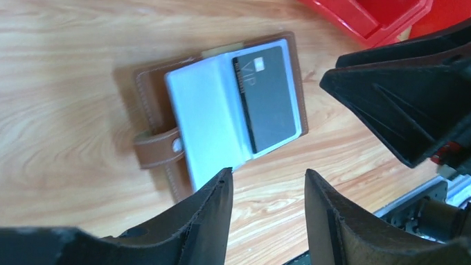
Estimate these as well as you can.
If the card holder located at (160, 149) swapped spots with whatever lies at the centre of the frame, would the centre item head right or left?
left
With pixel columns counted from the left edge, is the card holder located at (160, 149)'s column minus the centre column negative or positive?
negative
